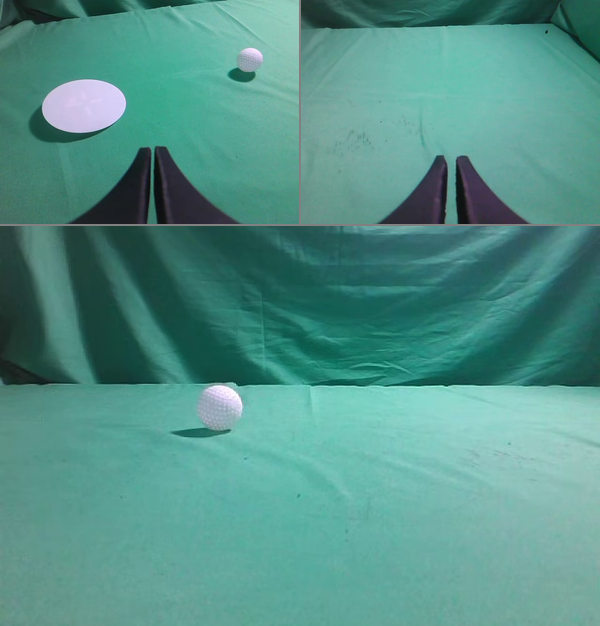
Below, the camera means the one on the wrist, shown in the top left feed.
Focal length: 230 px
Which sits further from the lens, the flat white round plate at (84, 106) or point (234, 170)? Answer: The flat white round plate at (84, 106).
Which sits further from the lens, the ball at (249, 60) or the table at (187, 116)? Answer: The ball.
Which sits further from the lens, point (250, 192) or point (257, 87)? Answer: Point (257, 87).
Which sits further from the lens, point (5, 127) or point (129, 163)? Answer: Point (5, 127).
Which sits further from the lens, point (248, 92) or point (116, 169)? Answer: Point (248, 92).
